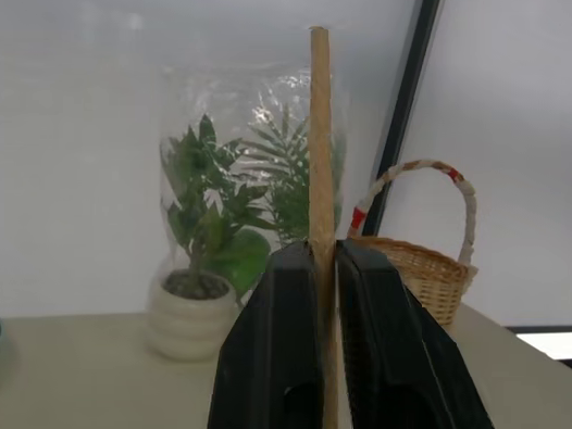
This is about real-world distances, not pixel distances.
- straight-line distance pixel <226, 371> to pixel <371, 311>: 0.025 metres
- proximity winner pixel <243, 232> vs pixel <314, 219>: Pixel <314, 219>
- closer: pixel <299, 290> or pixel <185, 177>: Pixel <299, 290>
- camera range gap pixel <181, 294> over pixel <226, 371>: 0.409 metres
- sensor-to-pixel <371, 311> distance: 0.069 metres
- dist pixel <181, 294> to pixel <299, 290>: 0.424 metres
